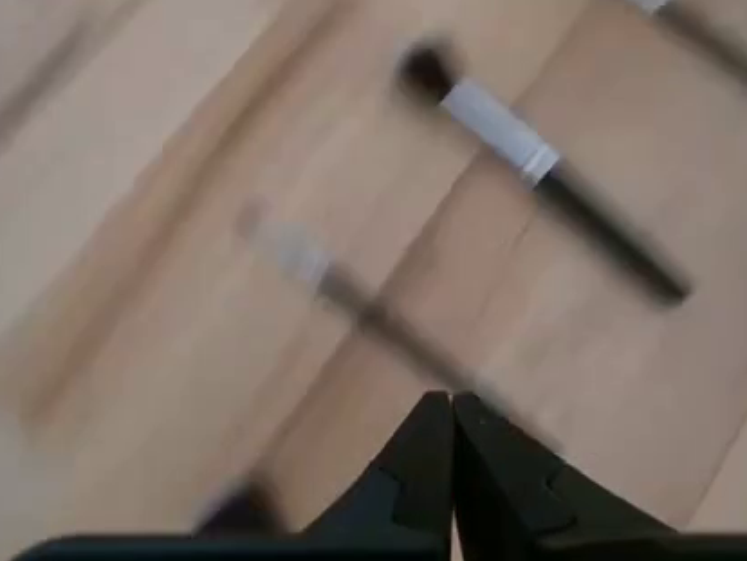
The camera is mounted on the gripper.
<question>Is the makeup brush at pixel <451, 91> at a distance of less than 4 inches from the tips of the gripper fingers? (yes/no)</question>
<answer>no</answer>
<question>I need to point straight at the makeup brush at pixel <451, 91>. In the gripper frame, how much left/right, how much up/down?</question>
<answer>0.4 inches to the right / 2.4 inches up</answer>
